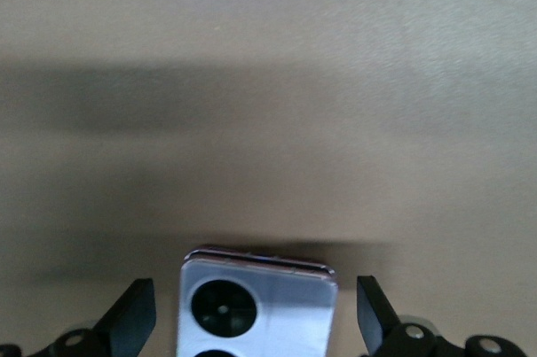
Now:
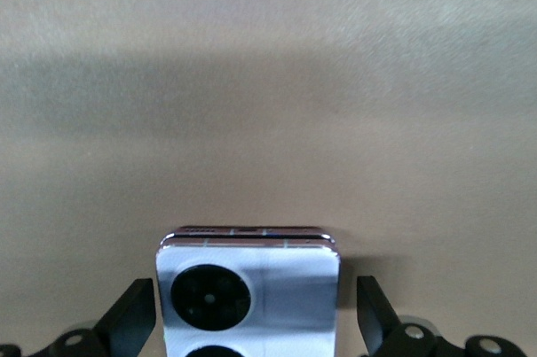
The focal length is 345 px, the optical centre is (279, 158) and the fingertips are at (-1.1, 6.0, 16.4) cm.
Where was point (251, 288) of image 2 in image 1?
[259, 305]
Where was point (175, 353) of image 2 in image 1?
[185, 353]
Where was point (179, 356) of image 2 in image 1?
[188, 356]
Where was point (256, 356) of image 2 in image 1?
out of view
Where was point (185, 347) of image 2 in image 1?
[195, 349]
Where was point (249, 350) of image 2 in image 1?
out of view
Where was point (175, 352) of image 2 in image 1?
[185, 352]
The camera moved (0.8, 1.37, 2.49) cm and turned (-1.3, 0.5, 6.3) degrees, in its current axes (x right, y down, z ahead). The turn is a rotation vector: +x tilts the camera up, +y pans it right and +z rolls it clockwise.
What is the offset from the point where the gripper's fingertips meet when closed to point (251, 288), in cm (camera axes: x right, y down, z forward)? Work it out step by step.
In image 1: (259, 305)
Lens distortion: small
Without the rotation = (259, 305) rotated by (1.3, -0.5, -6.3) degrees = (272, 297)
Disparity in x = 272 − 251 = 21 px
Pixels from centre = 272 − 279 = -7 px
Depth = (focal length × move right − pixels from centre × move ahead) ÷ disparity = (345 × 0.8 − (-7) × 2.49) ÷ 21 = (276 − (-17.43)) ÷ 21 = 293.43 ÷ 21 = 14.0 cm
Right of the camera = (x − centre x) × depth ÷ focal length = (251 − 279) × 14.0 ÷ 345 = -1.1 cm
Down from the camera = (y − centre y) × depth ÷ focal length = (288 − 158) × 14.0 ÷ 345 = 5.3 cm
From the fingertips = (right, down, depth) − fingertips = (-1.1, 5.3, 14.0) − (-1.1, 6.0, 16.4) = (0.0, -0.7, -2.4) cm
Between the fingers? yes
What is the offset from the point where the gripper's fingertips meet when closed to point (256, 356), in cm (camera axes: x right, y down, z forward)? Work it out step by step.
In image 1: out of view, so can't triangulate
Depth by eye ≈ 14.5 cm
Right of the camera ≈ -0.9 cm
Down from the camera ≈ 8.5 cm
From the fingertips = (right, down, depth) − fingertips = (-0.9, 8.5, 14.5) − (-1.1, 6.0, 16.4) = (0.2, 2.5, -1.9) cm
Between the fingers? no
